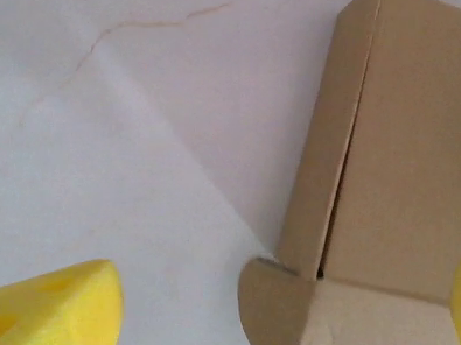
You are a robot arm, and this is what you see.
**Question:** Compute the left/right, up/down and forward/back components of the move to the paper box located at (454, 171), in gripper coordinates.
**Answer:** Right 86 mm; down 55 mm; forward 126 mm.

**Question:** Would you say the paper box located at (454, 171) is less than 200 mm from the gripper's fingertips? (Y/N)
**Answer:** Y.

